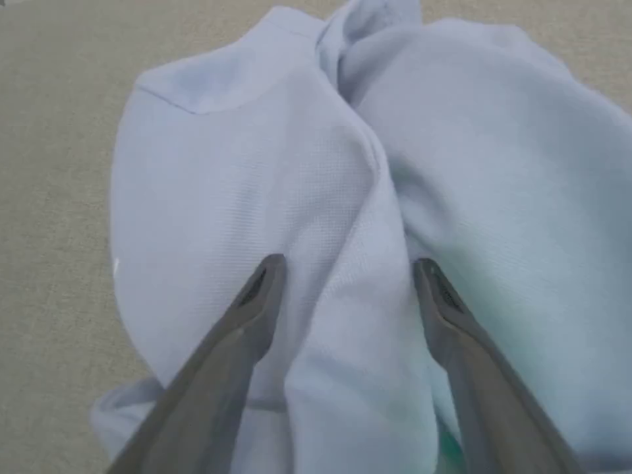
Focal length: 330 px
Report the depth value at the surface at (221, 401). Reply in plain English.
It's about 6.7 centimeters away.
Order the surface at (539, 23) and the surface at (484, 365) by distance to the camera: which is closest? Reply in plain English.
The surface at (484, 365) is the nearer one.
What's the distance from my viewpoint to the surface at (212, 350)? Reply in plain English.
Estimated at 7.4 centimeters.
Along the viewing direction, how far away is the surface at (29, 397)? Reply in plain English.
17.5 centimeters from the camera.
In terms of distance to the camera, which is greater: the surface at (114, 15) or the surface at (236, 349)? Reply in plain English.
The surface at (114, 15) is further.
What distance is there between the surface at (236, 349) and the surface at (212, 350)? Reply in plain English.
I'd say 0.5 centimeters.
Please compute the straight-line distance between the surface at (539, 23) and the surface at (29, 397). Reply in plain English.
They're about 36.8 centimeters apart.
